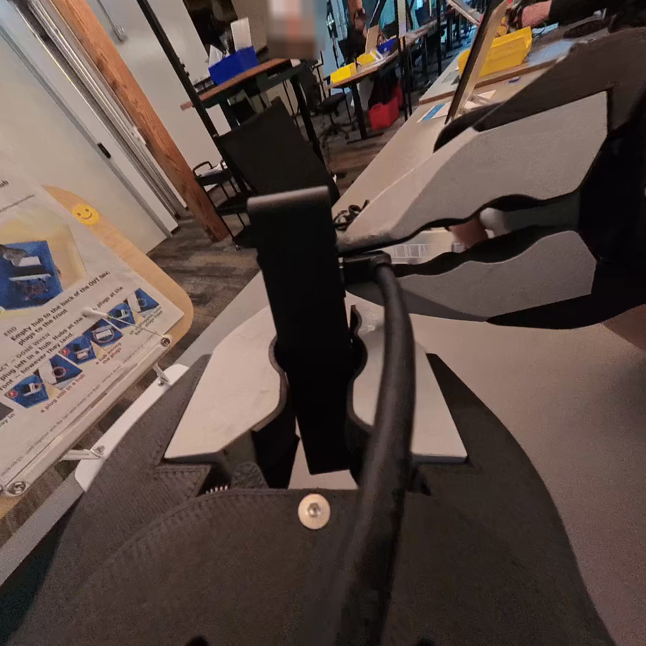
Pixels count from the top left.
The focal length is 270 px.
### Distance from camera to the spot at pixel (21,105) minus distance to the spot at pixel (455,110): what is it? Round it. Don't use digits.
one hundred seventy-eight centimetres

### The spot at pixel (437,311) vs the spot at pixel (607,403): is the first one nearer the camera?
yes

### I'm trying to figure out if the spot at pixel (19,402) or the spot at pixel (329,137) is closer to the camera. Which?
the spot at pixel (19,402)

